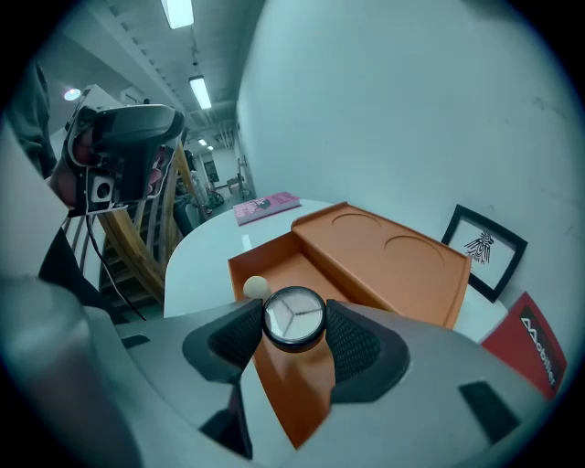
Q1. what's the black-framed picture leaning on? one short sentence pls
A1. The black-framed picture is leaning against the wall.

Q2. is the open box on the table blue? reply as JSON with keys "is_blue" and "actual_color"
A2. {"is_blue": false, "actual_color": "orange"}

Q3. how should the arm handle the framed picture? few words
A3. Grip the frame edge gently, avoid the front.

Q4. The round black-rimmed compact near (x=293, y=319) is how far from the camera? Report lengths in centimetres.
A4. 9 centimetres

